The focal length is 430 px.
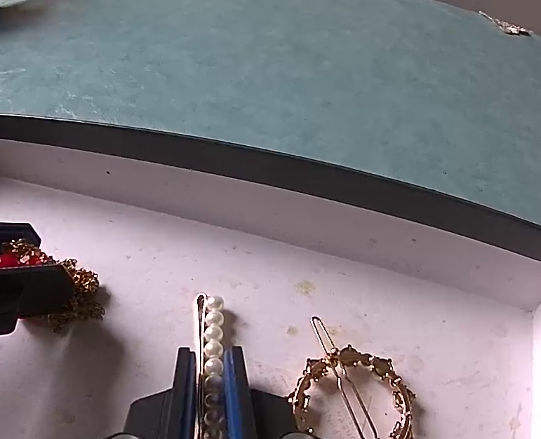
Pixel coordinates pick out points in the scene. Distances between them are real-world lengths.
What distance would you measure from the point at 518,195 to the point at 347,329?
0.129 metres

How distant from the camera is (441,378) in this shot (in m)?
0.131

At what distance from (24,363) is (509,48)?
0.430 meters

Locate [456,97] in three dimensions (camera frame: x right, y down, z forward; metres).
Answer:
(0.124, -0.081, 0.258)

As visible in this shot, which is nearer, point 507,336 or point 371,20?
point 507,336

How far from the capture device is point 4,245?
0.128 meters

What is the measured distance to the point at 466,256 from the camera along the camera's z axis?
143 millimetres

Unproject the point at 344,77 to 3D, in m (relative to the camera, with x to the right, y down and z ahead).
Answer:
(0.048, -0.089, 0.260)

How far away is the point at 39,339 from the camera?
13.1 centimetres

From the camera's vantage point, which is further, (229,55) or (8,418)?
(229,55)

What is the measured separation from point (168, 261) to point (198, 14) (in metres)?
0.252

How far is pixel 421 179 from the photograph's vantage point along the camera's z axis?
20.0 cm

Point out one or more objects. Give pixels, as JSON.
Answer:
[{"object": "gold ring-shaped barrette", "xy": [379, 394]}, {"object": "pearl hair clip", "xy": [214, 352]}]

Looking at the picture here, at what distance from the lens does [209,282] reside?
0.152m

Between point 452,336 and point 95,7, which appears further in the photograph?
point 95,7

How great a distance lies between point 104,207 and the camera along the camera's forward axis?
0.567 feet

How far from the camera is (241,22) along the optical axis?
314mm

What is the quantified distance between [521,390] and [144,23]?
0.344 meters
